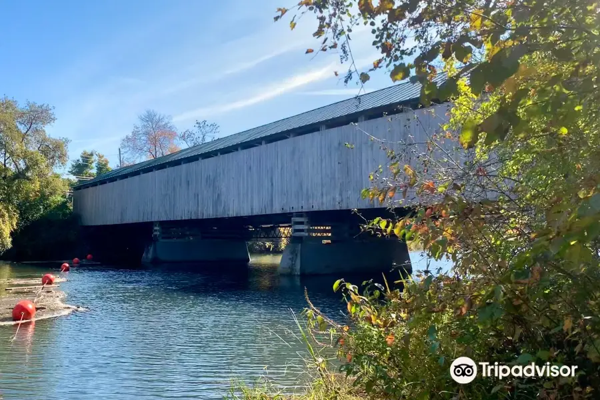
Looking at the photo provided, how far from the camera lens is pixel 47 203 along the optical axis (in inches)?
1264

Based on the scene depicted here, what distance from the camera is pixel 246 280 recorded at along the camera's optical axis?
711 inches

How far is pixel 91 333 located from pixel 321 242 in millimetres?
11008

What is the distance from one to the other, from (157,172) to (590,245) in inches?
921

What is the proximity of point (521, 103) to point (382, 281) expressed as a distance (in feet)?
53.6

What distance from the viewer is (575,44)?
6.79 ft

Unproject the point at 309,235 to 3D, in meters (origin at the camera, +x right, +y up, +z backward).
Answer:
(0.34, -1.27, -18.11)

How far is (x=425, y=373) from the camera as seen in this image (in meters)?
2.84

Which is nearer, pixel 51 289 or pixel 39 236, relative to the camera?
pixel 51 289

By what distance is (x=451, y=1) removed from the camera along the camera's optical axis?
2189mm

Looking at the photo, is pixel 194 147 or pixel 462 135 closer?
pixel 462 135

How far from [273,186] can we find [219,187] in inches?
136

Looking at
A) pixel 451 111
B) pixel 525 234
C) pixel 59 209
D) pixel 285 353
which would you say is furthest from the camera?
pixel 59 209

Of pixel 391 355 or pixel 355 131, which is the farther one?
pixel 355 131

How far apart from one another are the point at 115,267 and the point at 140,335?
16792mm

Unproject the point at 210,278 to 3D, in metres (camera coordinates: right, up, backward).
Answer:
(-3.26, -2.85, -18.50)

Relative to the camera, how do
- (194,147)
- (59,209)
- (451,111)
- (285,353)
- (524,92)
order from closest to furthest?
(524,92) → (451,111) → (285,353) → (194,147) → (59,209)

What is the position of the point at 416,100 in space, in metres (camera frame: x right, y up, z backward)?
(2.82, 2.42, -12.35)

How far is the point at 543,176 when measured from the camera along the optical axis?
8.59ft

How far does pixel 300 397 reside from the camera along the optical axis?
384 centimetres

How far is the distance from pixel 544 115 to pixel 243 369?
16.3 ft

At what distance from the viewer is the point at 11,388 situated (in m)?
5.24

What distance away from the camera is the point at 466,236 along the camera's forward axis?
8.66 ft
